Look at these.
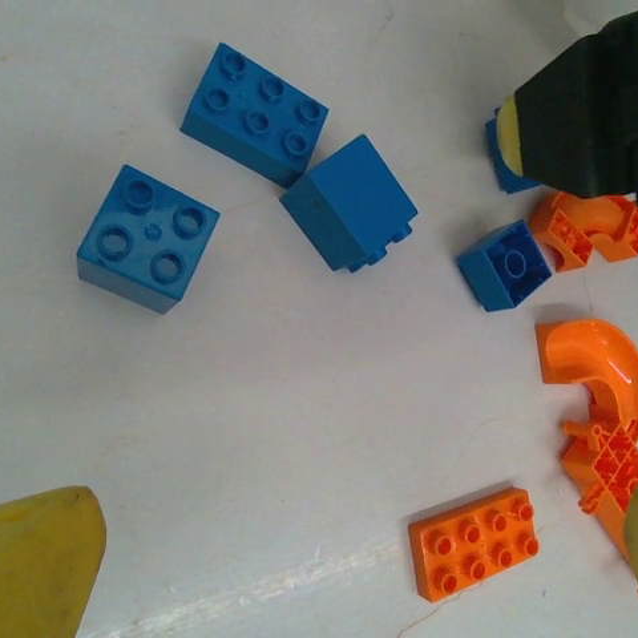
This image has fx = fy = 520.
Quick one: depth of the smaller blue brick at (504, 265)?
Maybe 241 mm.

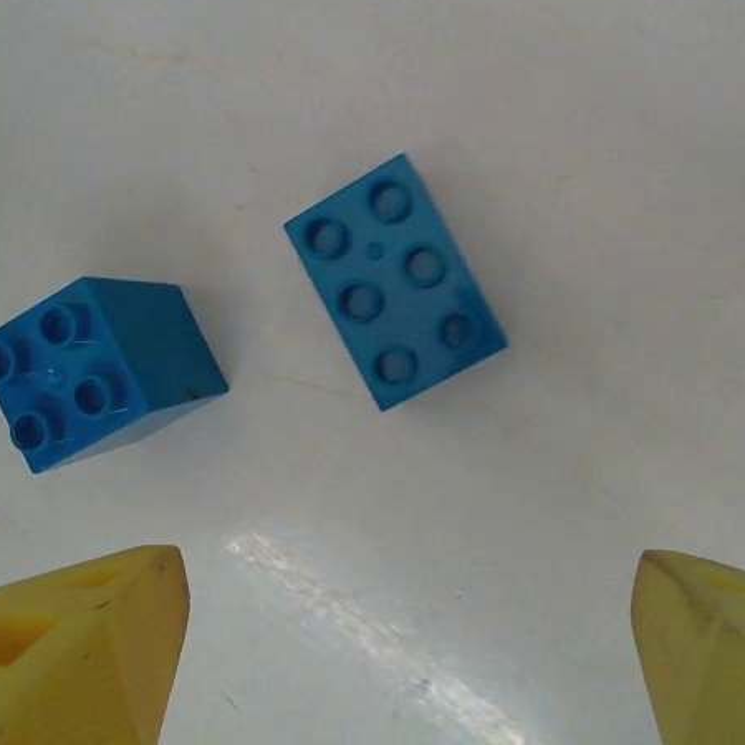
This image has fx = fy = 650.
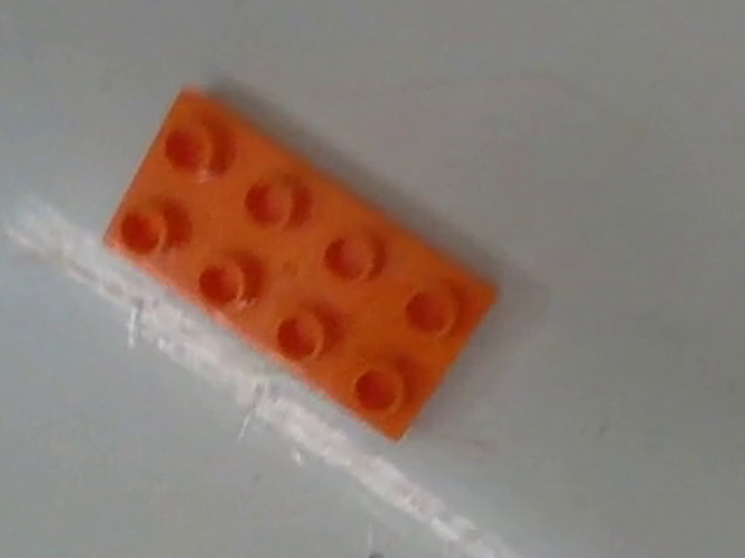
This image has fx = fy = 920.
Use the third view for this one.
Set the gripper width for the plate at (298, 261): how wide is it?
Somewhere near 31 mm.

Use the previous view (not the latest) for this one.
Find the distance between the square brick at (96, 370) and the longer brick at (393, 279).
approx 64 mm

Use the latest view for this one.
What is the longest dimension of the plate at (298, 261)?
That's around 63 mm.

